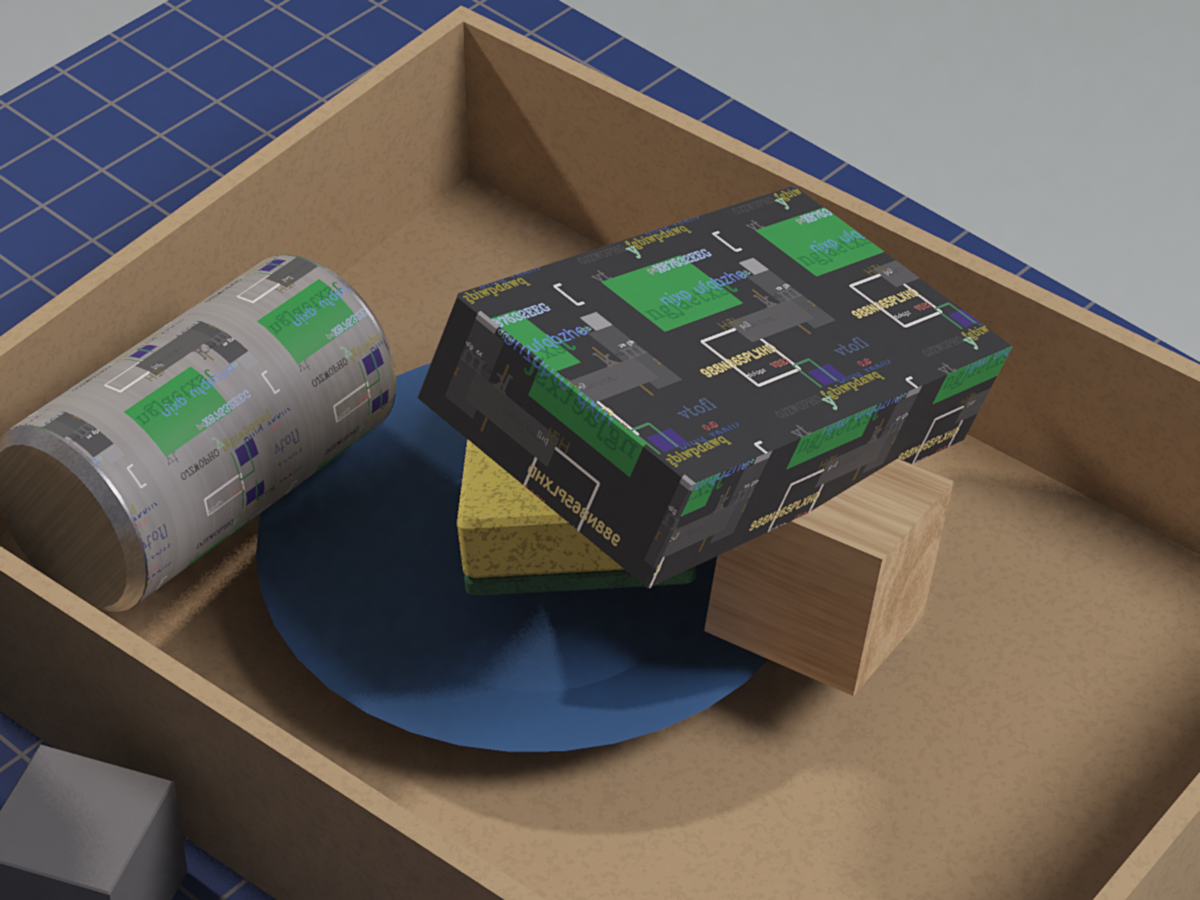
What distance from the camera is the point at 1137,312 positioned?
232.7 centimetres

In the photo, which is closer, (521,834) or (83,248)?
(521,834)

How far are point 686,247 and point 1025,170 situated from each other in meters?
1.573

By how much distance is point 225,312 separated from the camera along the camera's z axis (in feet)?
3.099

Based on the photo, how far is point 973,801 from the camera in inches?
36.17

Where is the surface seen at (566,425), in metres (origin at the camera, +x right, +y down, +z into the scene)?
(-0.009, -0.007, 0.838)

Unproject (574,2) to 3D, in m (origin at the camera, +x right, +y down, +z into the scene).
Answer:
(-0.022, -0.391, 2.614)

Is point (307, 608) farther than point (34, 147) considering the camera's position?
No

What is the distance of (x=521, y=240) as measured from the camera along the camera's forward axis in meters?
1.107

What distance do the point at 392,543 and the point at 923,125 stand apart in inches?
61.75

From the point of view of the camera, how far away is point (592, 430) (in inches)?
32.76

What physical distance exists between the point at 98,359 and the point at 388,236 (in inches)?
5.87

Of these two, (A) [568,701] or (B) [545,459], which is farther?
(A) [568,701]

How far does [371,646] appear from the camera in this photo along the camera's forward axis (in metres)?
0.951

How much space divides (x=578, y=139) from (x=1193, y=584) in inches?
10.75

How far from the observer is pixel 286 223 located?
1051mm

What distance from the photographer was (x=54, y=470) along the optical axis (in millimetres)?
899
